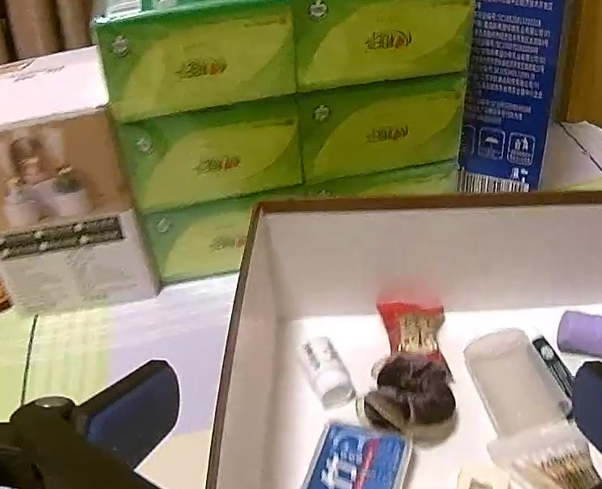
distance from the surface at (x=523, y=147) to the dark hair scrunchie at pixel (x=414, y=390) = 24 cm
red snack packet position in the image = (x=411, y=327)
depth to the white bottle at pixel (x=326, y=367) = 40 cm
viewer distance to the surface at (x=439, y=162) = 48 cm
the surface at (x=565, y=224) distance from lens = 40 cm
